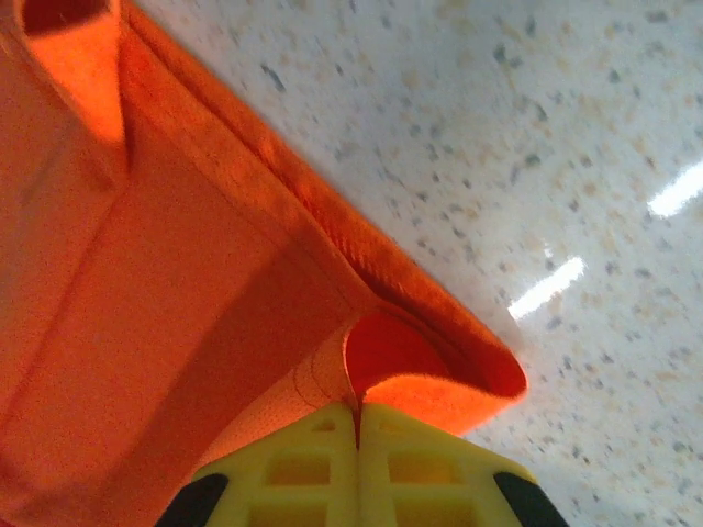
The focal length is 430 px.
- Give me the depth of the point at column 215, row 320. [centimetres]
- 15.0 centimetres
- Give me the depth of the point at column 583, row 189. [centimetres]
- 9.9 centimetres
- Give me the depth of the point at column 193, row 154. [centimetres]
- 12.3 centimetres
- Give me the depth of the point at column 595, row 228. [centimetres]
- 10.2 centimetres
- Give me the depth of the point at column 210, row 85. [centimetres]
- 11.2 centimetres
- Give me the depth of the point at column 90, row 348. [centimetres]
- 17.6 centimetres
